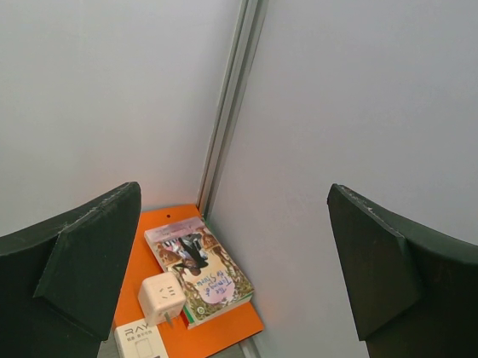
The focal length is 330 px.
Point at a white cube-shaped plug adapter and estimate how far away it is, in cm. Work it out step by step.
Position in the image: (161, 296)
Opposite edges: (154, 276), (168, 318)
Size in the image = √((168 - 154)² + (318 - 276)²) = 44 px
Real size ≈ 6.9 cm
Depth = focal length · real size / size in the image = 330 · 6.9 / 44 = 51.8 cm
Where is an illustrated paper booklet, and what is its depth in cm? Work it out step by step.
Position in the image: (185, 247)
Opposite edges: (179, 221), (223, 313)
Size in the image = √((223 - 179)² + (313 - 221)²) = 102 px
Real size ≈ 20.0 cm
Depth = focal length · real size / size in the image = 330 · 20.0 / 102 = 64.7 cm
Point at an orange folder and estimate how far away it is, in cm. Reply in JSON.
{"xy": [202, 341], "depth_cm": 53.7}
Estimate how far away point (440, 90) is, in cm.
30.7
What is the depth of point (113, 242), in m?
0.120
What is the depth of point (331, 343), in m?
0.445
